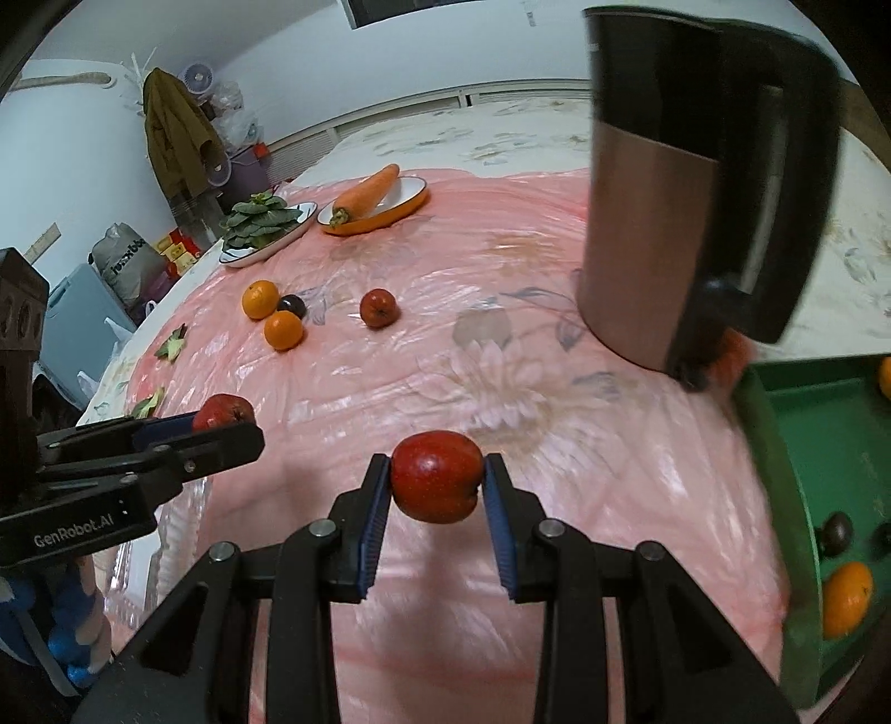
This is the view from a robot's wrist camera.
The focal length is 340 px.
Question: If the red apple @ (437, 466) slid steadily rightward across the picture while the small orange @ (283, 330) stayed put, would their side-to-side gap shrink at first?
Answer: No.

Question: Split the photo with one vertical cut so the small orange @ (283, 330) and the red apple land in different parts: is the small orange @ (283, 330) in the left or right part?
Answer: Left.

Question: With +z pointing forward from the camera, does the red apple have the greater z coordinate compared with the small orange @ (283, 330)?
Answer: No.

Question: If a sonar at the camera pinged, whose echo would come back last, the small orange @ (283, 330) or the red apple?
Answer: The small orange.

